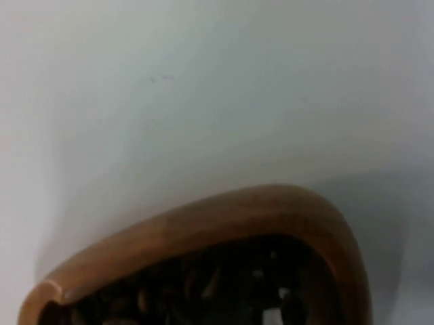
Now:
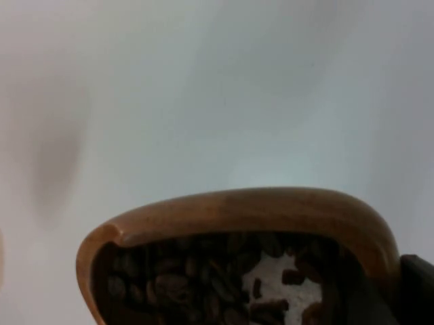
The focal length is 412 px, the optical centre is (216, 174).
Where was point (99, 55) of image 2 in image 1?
out of view
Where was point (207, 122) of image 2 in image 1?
out of view
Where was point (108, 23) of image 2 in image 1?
out of view
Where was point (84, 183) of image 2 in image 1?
out of view
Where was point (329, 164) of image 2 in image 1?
out of view
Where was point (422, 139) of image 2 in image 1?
out of view
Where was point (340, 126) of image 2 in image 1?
out of view
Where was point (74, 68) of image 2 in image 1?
out of view
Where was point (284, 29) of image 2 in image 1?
[90, 201]
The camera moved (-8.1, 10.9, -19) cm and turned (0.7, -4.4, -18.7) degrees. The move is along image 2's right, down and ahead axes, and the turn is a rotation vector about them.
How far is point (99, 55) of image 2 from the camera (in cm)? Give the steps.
Match in image 1: out of view, so can't triangulate
Estimated depth ≈ 34.1 cm
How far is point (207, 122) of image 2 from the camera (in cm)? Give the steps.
Match in image 1: out of view, so can't triangulate
Estimated depth ≈ 33.4 cm
